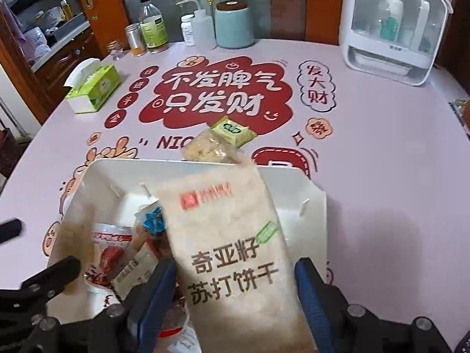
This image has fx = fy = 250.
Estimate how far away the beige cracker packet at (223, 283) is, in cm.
11.8
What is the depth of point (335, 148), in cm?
39.2
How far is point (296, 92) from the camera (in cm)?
48.1
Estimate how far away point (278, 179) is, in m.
0.29
